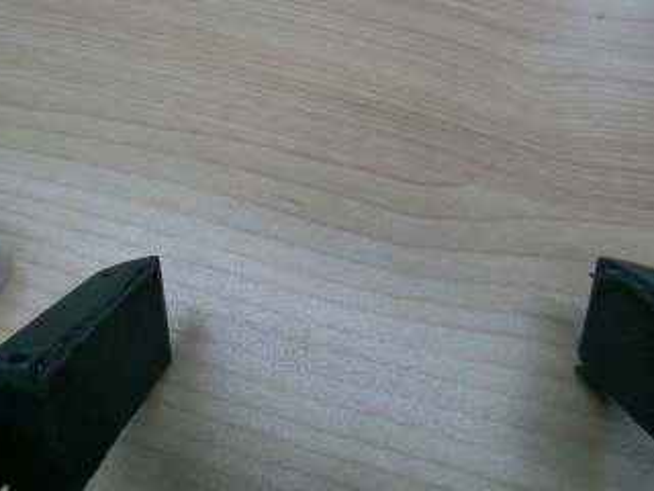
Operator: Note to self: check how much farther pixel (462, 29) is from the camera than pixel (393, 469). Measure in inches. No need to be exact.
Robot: Roughly 2 in
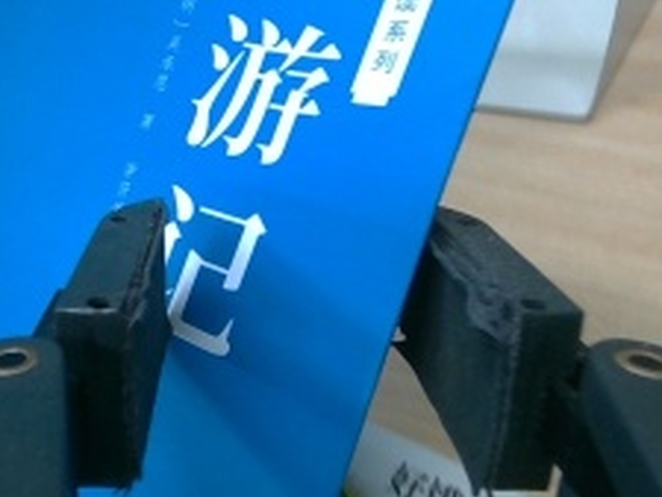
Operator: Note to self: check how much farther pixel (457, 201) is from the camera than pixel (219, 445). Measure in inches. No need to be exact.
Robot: Roughly 5 in
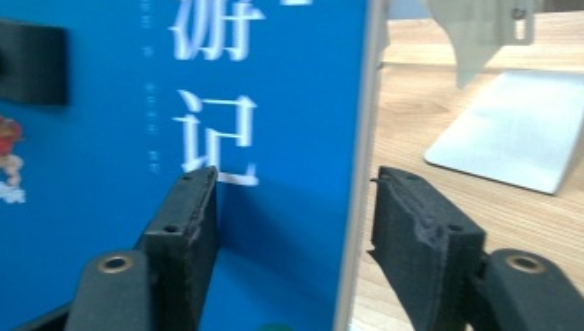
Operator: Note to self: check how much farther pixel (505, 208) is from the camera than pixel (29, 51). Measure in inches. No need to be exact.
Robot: Roughly 5 in
